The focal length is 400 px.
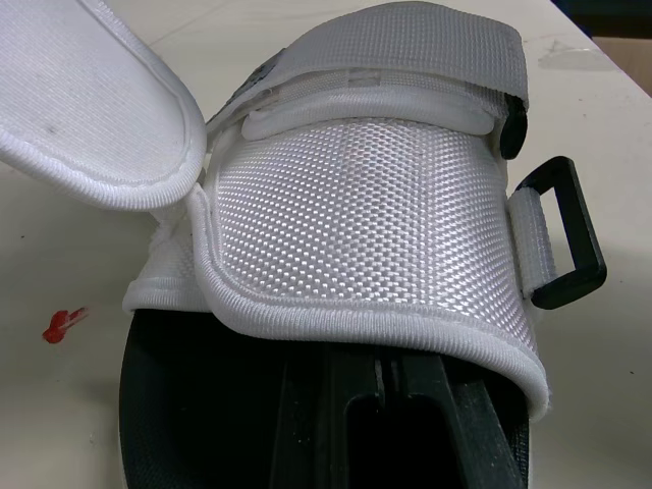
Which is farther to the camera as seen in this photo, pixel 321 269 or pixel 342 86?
pixel 342 86

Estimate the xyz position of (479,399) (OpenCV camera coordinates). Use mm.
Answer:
(24, 24, 63)

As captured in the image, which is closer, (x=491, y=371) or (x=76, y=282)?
(x=491, y=371)

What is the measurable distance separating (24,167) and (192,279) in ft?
0.129

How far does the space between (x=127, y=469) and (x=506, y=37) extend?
0.144 metres

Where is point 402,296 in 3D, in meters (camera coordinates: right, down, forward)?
(0.012, 0.008, 0.066)

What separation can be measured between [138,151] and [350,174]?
0.163 ft

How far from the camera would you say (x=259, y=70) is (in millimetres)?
126

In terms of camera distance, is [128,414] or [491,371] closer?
[491,371]

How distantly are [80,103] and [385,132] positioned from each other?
67 millimetres

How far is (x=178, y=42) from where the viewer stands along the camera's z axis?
0.299m

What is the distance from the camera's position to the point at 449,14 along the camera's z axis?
0.352 feet

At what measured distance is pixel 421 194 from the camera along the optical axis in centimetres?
8.4

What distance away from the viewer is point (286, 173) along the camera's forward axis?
0.307ft

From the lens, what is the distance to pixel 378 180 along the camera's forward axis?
85mm

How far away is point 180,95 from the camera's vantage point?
11.1 centimetres

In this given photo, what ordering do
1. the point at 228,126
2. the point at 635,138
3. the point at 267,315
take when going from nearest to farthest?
the point at 267,315, the point at 228,126, the point at 635,138

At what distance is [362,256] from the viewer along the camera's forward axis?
2.83 inches

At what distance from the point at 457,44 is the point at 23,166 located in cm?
10.0

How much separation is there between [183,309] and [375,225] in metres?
0.050

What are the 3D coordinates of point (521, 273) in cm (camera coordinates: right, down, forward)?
(4.4, 0.6, 9.2)

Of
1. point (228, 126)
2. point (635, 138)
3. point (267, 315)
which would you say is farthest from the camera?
point (635, 138)

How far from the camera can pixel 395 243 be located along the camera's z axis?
0.241ft
